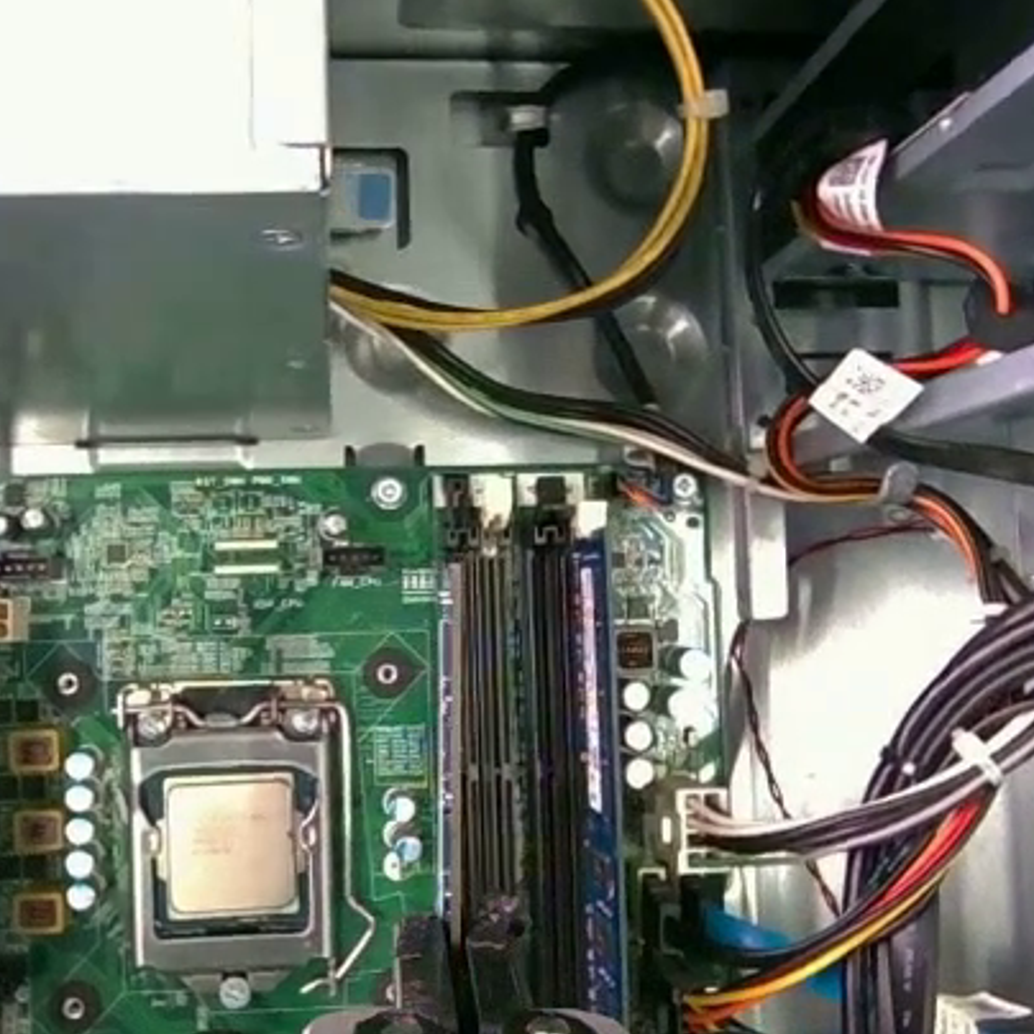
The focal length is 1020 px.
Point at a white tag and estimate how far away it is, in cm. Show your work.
Location: (866, 392)
Edge pixels: (837, 369), (892, 419)
Span in the image = √((892 - 837)² + (419 - 369)²) = 74 px
Actual span ≈ 1.3 cm
Depth = focal length × actual span / span in the image = 1020 × 1.3 / 74 = 17.9 cm
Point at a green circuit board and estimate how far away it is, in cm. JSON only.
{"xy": [144, 574], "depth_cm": 24.1}
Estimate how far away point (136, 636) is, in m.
0.24
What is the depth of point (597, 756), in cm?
22.3
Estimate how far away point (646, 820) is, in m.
0.24
